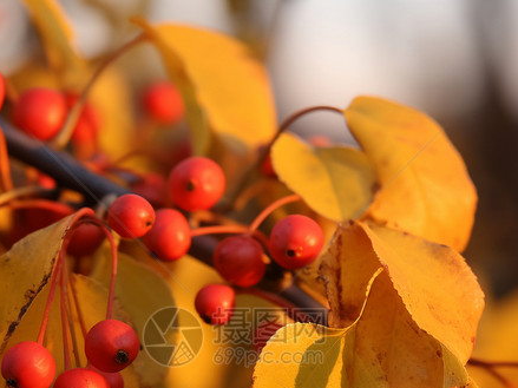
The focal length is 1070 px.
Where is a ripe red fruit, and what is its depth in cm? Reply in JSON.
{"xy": [196, 183], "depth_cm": 21.0}
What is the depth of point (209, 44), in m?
0.245
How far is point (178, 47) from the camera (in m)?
0.236
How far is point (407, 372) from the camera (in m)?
0.173
